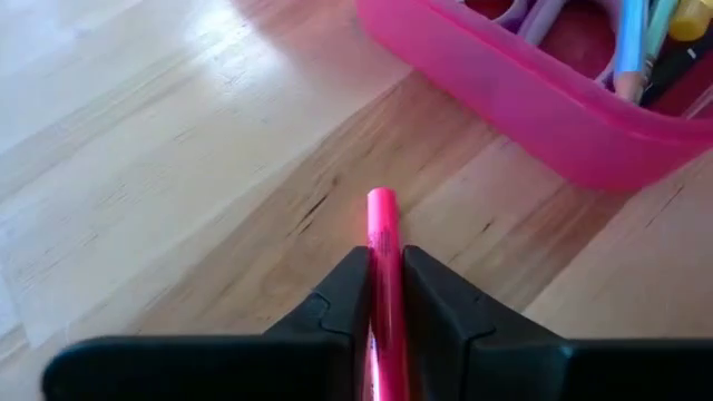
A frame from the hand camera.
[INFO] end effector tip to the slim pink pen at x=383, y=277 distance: 0.016 m
